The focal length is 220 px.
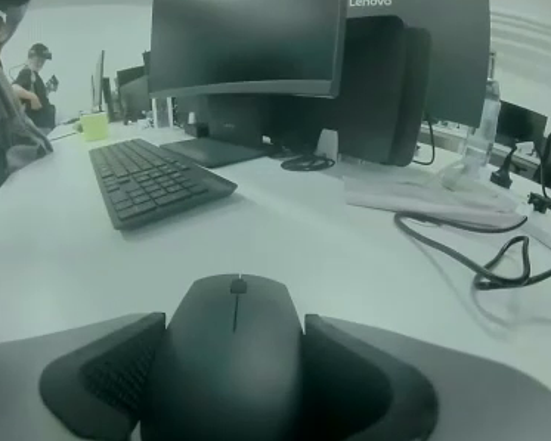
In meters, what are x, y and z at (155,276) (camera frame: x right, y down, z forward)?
(-0.081, 0.040, 0.136)

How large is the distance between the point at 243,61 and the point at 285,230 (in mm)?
257

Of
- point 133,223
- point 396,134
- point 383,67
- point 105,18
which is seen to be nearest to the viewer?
point 133,223

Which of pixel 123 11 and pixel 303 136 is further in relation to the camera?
pixel 123 11

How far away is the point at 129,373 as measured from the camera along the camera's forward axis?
58 mm

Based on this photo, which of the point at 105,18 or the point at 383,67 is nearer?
the point at 383,67

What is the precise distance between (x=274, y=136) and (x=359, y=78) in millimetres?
217

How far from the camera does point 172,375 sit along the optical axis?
0.214 feet

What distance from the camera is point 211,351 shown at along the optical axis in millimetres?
73

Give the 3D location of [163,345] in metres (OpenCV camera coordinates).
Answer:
(-0.044, 0.053, 0.078)

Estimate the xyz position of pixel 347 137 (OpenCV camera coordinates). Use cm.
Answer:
(13.3, -14.5, 38.3)

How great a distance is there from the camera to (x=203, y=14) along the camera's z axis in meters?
0.290

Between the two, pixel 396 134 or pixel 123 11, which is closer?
pixel 396 134

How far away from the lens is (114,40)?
2.208m

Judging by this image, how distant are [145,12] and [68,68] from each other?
5.220ft

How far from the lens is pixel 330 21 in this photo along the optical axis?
0.189 m

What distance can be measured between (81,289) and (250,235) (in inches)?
5.43

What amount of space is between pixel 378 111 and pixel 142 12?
172.07 inches

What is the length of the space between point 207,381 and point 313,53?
0.956ft

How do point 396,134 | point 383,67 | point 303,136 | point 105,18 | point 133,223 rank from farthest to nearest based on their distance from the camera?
point 105,18 → point 303,136 → point 396,134 → point 383,67 → point 133,223

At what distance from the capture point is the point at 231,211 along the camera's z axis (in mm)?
224

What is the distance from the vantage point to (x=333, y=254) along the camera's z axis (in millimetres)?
180

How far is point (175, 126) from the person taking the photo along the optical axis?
74.1 cm
